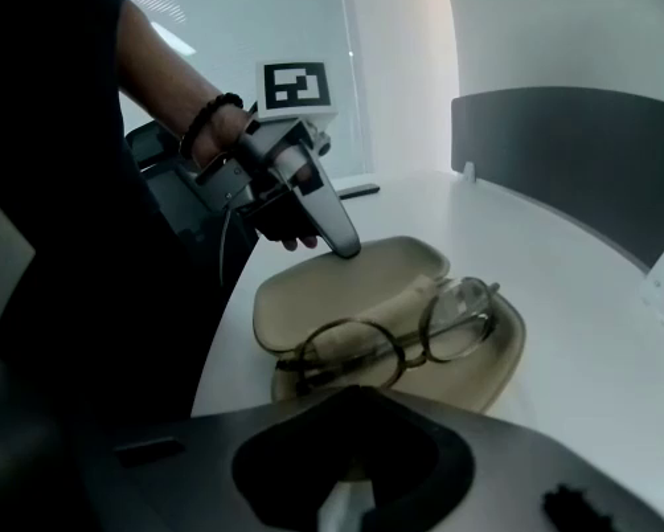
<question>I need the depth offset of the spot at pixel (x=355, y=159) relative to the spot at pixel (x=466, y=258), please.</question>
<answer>0.590 meters</answer>
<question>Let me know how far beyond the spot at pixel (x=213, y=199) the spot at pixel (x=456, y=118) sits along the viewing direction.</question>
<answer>0.295 meters</answer>
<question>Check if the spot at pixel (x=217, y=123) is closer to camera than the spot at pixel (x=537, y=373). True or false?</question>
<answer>False</answer>
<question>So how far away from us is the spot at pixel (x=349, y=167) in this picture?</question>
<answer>0.817 meters</answer>
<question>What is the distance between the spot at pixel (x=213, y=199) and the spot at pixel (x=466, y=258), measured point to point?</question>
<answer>0.276 meters</answer>
